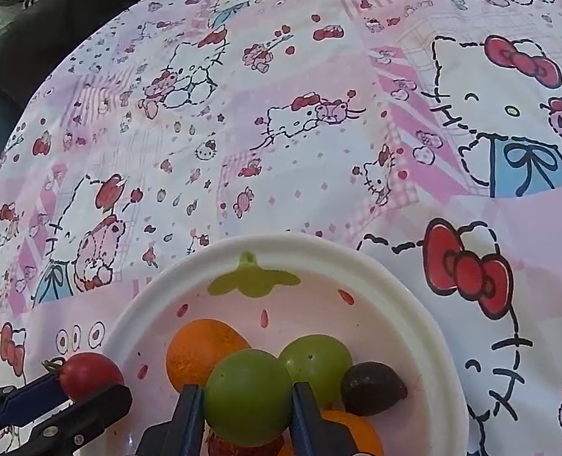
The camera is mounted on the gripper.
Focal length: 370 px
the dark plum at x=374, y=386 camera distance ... 0.13 m.
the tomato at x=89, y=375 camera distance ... 0.15 m.
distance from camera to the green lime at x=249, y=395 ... 0.10 m.
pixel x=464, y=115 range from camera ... 0.18 m.
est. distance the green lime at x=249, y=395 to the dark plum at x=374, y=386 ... 0.06 m.
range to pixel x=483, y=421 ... 0.12 m.
